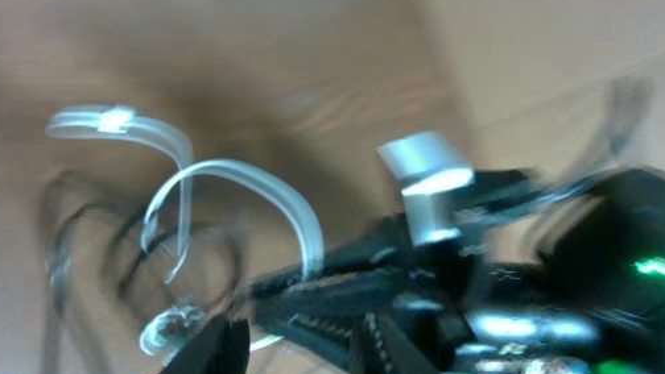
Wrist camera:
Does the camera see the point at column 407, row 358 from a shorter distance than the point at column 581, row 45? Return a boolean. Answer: true
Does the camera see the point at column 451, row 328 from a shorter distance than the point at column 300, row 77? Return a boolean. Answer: true
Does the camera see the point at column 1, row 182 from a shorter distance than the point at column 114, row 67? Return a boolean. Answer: true
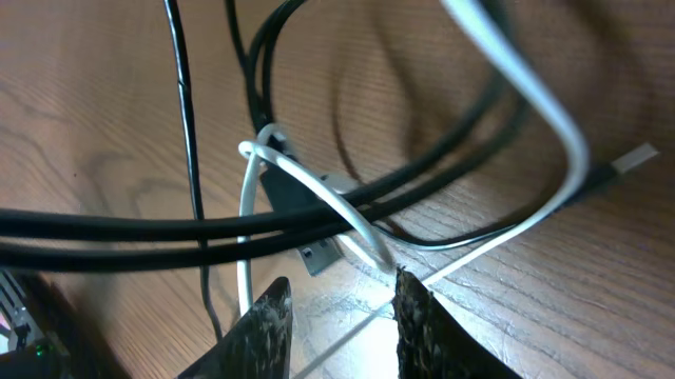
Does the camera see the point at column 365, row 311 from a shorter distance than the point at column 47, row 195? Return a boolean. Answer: true
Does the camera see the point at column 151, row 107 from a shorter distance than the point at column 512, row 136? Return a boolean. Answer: false
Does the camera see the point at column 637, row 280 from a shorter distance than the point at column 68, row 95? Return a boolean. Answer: true
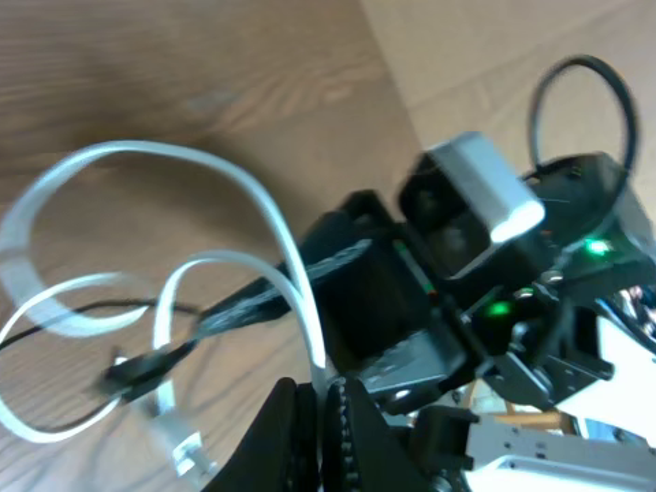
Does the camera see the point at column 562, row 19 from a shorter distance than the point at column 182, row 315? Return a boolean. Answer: false
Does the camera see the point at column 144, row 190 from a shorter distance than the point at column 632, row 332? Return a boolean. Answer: false
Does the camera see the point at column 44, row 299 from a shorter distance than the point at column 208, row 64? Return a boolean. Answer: true
